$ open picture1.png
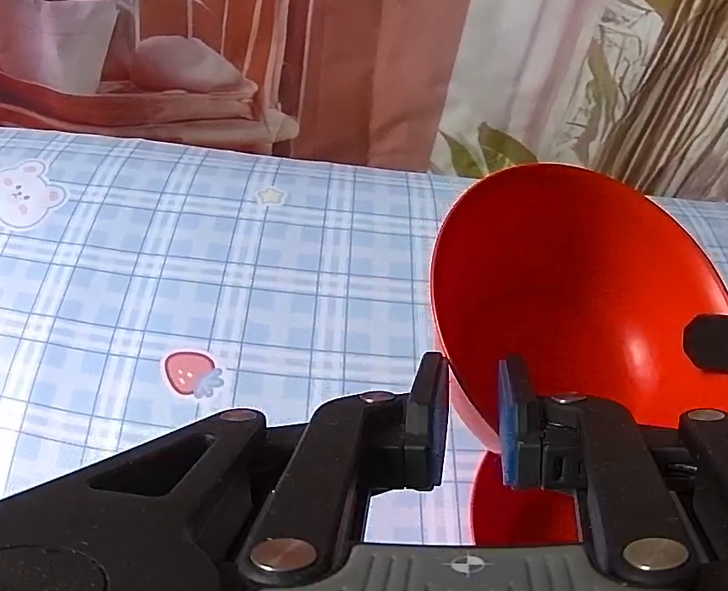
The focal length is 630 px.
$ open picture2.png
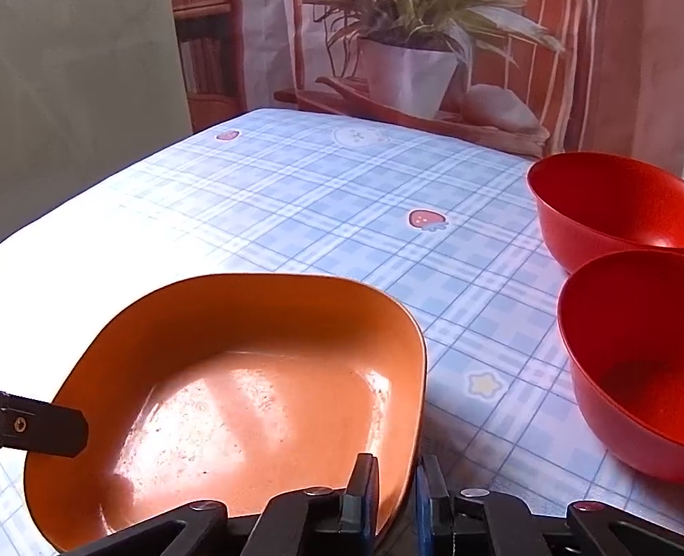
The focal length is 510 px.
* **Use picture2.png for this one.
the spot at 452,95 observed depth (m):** 0.582
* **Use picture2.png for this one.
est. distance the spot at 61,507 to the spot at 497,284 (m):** 0.249
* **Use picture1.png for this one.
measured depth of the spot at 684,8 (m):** 0.352
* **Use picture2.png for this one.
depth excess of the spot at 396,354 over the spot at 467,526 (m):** 0.112
